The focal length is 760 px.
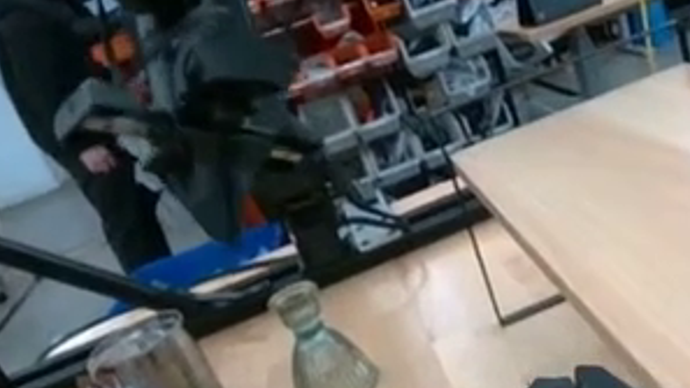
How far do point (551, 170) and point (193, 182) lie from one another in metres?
0.25

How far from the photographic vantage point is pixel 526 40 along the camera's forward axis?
7.676 ft

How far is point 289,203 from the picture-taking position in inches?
31.23

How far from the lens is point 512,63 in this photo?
96.90 inches

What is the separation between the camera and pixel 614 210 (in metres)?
0.35

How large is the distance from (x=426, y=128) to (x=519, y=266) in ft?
6.03

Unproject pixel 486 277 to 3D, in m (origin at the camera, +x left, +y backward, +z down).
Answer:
(-0.131, -0.677, 0.077)

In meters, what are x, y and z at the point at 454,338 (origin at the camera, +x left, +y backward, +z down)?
(-0.090, -0.603, 0.118)

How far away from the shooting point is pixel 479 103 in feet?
7.93

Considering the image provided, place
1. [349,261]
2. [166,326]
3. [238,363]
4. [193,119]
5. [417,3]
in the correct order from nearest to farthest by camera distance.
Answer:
[193,119], [166,326], [238,363], [349,261], [417,3]

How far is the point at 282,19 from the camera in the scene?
8.043 feet

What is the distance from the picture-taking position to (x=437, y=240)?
0.81m

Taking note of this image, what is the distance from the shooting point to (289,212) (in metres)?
0.80

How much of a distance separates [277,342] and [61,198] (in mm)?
5329

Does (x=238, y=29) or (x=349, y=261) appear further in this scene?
(x=349, y=261)

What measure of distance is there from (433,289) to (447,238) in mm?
114

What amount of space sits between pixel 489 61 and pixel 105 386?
2015mm

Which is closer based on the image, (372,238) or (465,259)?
(465,259)

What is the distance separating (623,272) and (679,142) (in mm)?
146

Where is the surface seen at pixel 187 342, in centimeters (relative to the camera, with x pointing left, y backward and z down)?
(12.2, -62.2, 12.0)

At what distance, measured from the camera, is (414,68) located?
2380 mm

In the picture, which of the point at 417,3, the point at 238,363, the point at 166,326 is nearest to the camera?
the point at 166,326
